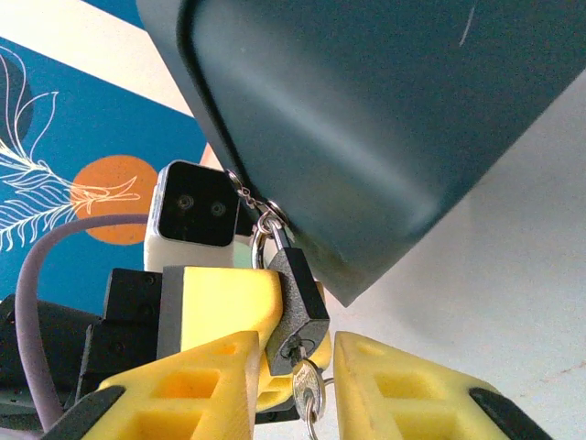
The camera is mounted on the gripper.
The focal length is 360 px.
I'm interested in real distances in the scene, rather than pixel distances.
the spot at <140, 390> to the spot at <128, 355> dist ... 10.1 centimetres
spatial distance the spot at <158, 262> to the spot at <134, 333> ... 4.2 centimetres
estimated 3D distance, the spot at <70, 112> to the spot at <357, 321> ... 59.5 centimetres
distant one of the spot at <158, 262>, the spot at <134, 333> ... The spot at <158, 262>
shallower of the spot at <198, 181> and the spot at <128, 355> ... The spot at <128, 355>
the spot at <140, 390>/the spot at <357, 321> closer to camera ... The spot at <140, 390>
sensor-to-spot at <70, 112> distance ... 60.5 centimetres
